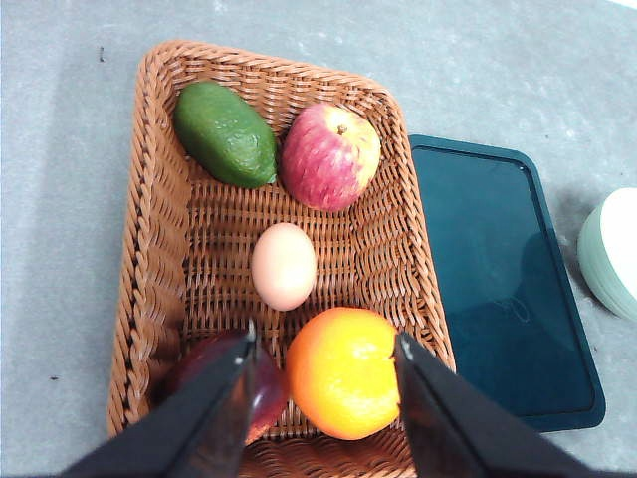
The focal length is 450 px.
Question: Looking from the camera, where would a wedge on the green avocado stop it from drifting sideways into the apple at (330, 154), left or right?
Answer: Right.

Question: If this photo were flipped left to right, which half would the part of the brown woven basket at (193, 229) appear in, left or right?
Answer: Right.

Question: If this picture were rotated 90 degrees clockwise, which of the green avocado or the egg at (284, 258) would be further left?
Answer: The egg.

Question: Suppose the image is mirrored across its horizontal midline. Is the green avocado then right or left of centre?
Answer: Left.

